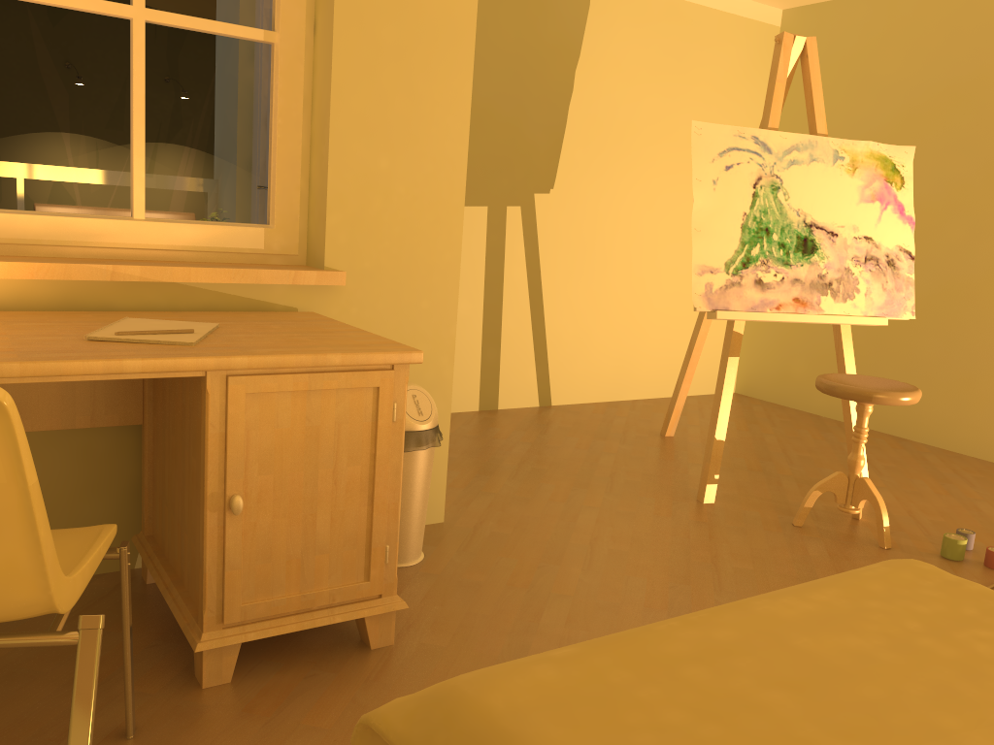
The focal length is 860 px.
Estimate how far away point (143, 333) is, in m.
1.902
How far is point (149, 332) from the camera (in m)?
1.834
